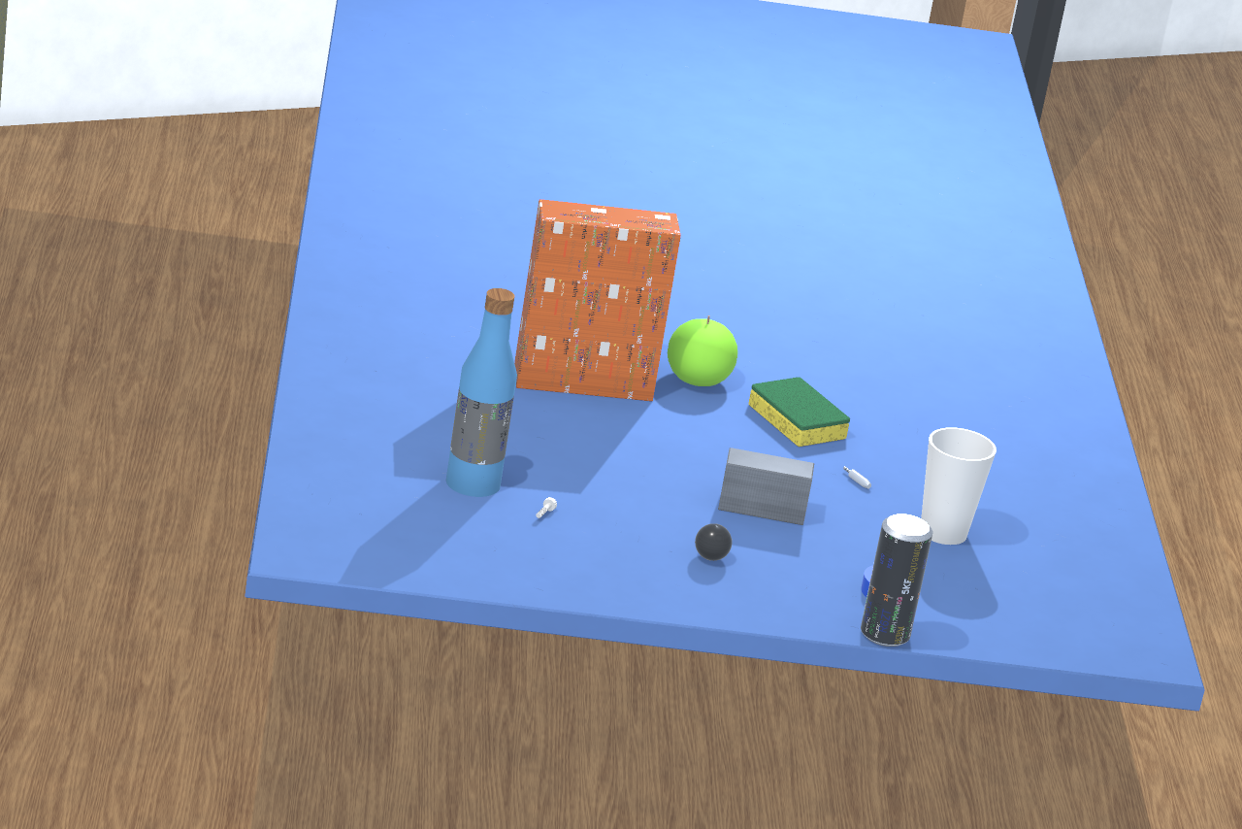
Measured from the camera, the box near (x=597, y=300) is 4.11 meters away.
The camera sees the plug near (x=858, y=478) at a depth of 4.07 meters.
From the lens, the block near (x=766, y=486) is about 3.95 meters away.
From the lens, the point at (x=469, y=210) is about 4.57 meters away.
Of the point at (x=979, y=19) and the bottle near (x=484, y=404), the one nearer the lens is the bottle near (x=484, y=404).
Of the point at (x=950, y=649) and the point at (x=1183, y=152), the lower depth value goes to the point at (x=950, y=649).
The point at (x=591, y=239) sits 4.07 meters from the camera.
